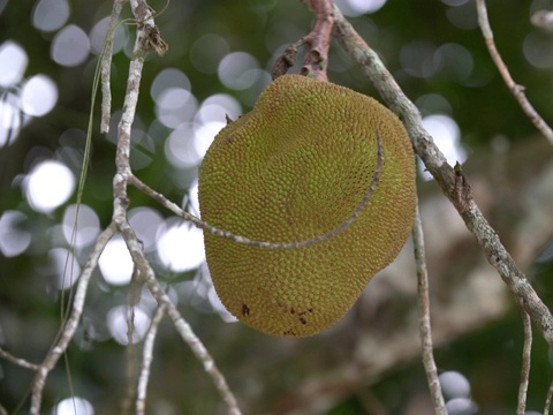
The camera depth at the bare branch at pixel (x=269, y=244) is 1.79 m.
As far as I can tell, pixel (x=385, y=216) is 2.02 m from the camera.
As far as I can tell, the jackfruit at pixel (x=304, y=202) is 2.00 m from the camera.
